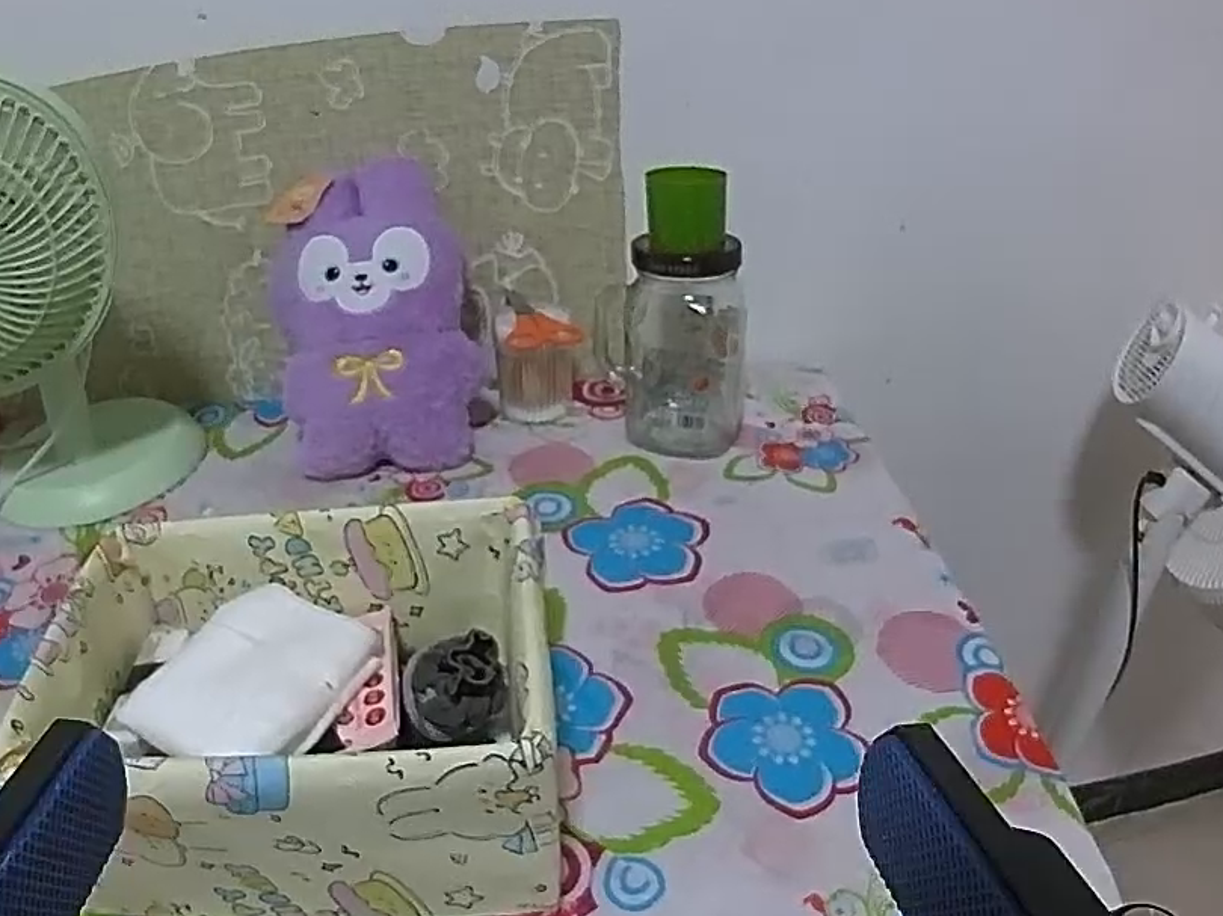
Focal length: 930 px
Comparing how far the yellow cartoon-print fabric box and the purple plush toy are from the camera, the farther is the purple plush toy.
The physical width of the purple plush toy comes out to 12.5cm.
